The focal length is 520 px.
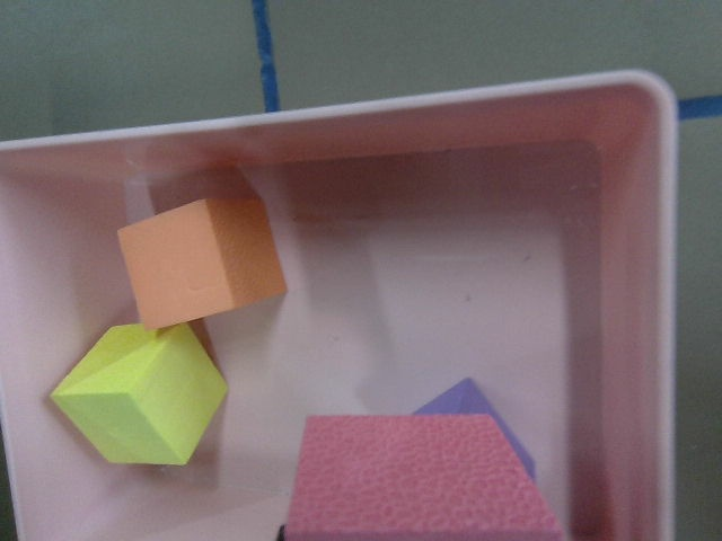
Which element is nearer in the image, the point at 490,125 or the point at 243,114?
the point at 490,125

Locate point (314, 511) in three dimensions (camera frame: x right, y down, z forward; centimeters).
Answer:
(-1.0, 5.0, 10.8)

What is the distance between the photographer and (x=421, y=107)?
0.645 ft

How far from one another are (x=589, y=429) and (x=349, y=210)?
18.1 cm

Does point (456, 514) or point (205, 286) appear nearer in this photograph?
point (456, 514)

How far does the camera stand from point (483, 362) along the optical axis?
29.6 centimetres

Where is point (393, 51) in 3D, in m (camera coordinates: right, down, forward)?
(0.018, -0.122, 0.292)

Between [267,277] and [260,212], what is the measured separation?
1.62 inches

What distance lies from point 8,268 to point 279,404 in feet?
0.58

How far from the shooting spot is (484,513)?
0.342 feet

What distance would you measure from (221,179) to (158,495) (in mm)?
223

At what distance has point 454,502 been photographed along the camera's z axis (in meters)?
0.11

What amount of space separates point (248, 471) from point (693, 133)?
33.0 centimetres

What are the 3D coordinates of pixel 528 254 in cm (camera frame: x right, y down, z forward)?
(9.0, -0.8, 28.1)

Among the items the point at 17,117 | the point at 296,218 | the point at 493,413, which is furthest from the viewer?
the point at 17,117

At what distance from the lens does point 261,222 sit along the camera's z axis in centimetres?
31.8

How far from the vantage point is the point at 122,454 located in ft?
1.04

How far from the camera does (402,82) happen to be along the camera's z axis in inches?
11.52

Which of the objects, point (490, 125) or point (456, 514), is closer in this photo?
point (456, 514)

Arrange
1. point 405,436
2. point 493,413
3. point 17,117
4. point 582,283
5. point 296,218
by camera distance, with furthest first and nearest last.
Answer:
point 17,117 → point 296,218 → point 493,413 → point 582,283 → point 405,436

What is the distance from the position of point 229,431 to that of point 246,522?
0.06 meters

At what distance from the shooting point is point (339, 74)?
11.93 inches

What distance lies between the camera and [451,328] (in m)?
0.30
